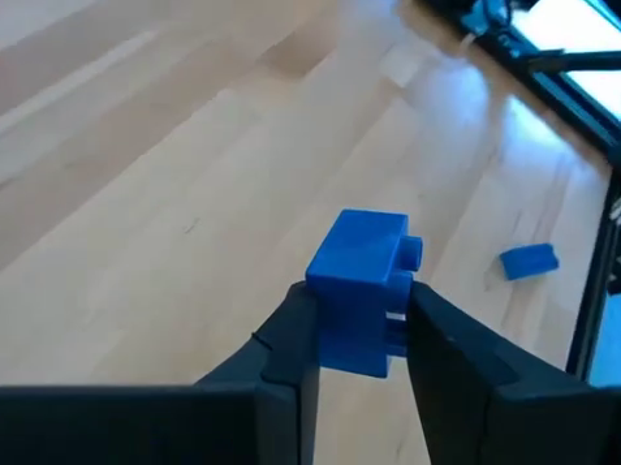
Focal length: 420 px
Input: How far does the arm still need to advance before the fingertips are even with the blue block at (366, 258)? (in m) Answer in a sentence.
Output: Projected onto the approach axis, the distance from the fingertips to the blue block at (366, 258) comes to 0.005 metres.
